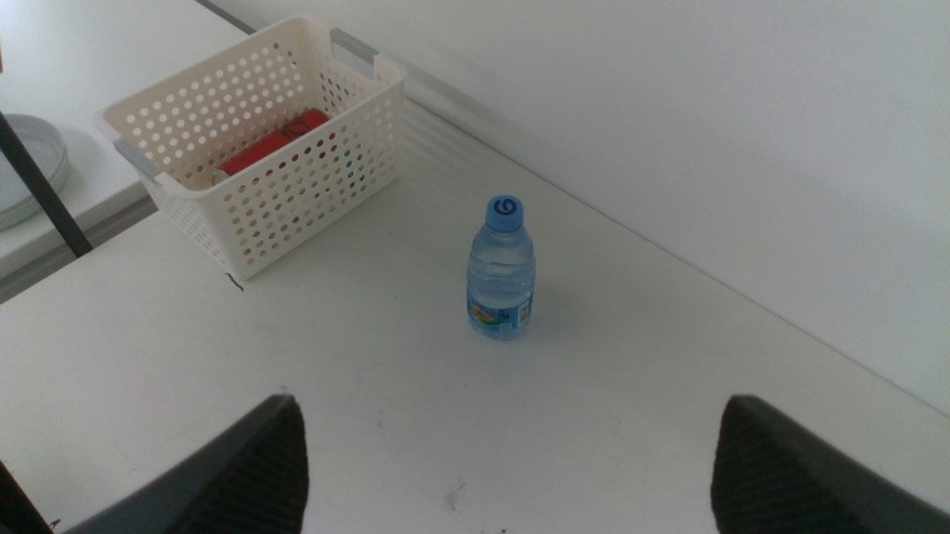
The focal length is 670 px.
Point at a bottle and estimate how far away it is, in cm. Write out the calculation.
Location: (502, 246)
Opposite edges: (468, 267), (535, 267)
Apparent span = 535 − 468 = 67 px
Actual span ≈ 6.0 cm
Distance = focal length × actual span / apparent span = 670 × 6.0 / 67 = 60.0 cm
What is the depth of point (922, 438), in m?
0.609
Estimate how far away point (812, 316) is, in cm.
66.7
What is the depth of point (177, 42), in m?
0.990
